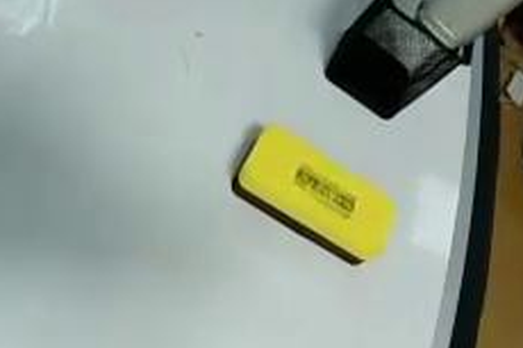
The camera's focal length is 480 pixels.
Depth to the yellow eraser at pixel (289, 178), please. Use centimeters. 30.8 centimeters
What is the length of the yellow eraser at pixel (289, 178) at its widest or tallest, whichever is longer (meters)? 0.113 meters
